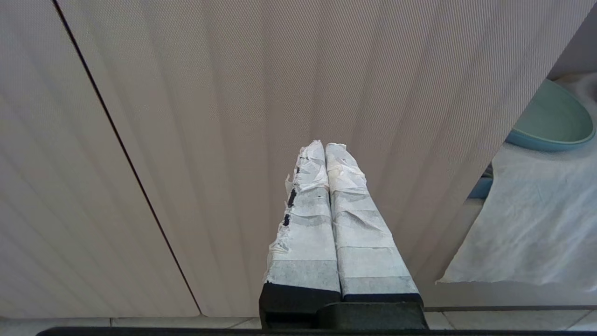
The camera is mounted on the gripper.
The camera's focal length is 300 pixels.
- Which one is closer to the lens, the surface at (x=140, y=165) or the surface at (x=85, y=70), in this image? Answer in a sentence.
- I'd say the surface at (x=85, y=70).
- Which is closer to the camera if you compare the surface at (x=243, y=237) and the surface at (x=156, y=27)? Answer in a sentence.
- The surface at (x=156, y=27) sits closer.
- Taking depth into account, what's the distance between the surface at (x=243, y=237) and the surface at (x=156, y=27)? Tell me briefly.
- ~29.9cm
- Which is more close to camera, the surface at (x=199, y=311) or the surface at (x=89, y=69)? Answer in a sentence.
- The surface at (x=89, y=69) is nearer the lens.
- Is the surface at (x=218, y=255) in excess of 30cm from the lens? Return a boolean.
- true
